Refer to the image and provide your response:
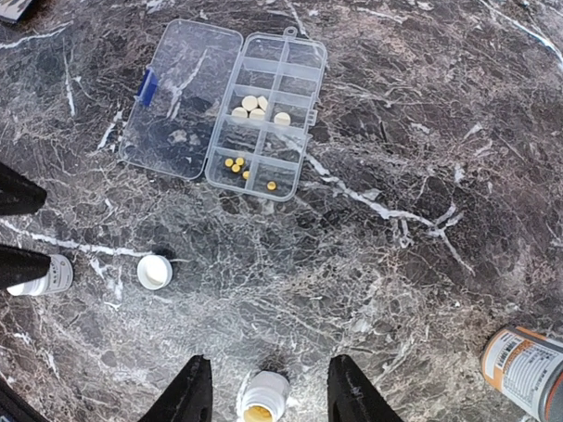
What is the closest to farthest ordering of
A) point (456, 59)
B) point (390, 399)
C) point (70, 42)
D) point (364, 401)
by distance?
point (364, 401) < point (390, 399) < point (456, 59) < point (70, 42)

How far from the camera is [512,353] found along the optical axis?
0.554ft

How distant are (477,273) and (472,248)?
0.02m

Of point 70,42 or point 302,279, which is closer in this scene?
point 302,279

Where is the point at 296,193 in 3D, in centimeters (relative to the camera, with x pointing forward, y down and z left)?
(23.0, -1.3, -1.1)

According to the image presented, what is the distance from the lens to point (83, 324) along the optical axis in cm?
23.3

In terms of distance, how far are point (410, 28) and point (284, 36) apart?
0.380 ft

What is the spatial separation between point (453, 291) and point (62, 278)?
316mm

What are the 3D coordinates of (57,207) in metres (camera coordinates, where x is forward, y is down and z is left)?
(0.245, -0.003, 0.207)

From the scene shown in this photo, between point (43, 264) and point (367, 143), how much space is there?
219 millimetres

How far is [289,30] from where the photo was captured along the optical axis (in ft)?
0.80

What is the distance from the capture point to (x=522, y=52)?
0.739 ft

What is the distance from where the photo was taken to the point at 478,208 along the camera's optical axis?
8.58 inches

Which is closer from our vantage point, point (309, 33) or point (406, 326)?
point (406, 326)

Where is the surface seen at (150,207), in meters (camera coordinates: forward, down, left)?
(0.238, -0.003, 0.103)

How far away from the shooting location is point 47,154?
252mm

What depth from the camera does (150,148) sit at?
0.795 feet

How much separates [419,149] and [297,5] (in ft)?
0.55

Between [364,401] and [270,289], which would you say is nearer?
[364,401]

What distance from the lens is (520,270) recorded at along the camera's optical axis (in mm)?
210

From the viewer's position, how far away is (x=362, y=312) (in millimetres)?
218

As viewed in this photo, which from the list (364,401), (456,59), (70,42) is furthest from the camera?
(70,42)

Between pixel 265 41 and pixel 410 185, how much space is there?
15.9cm
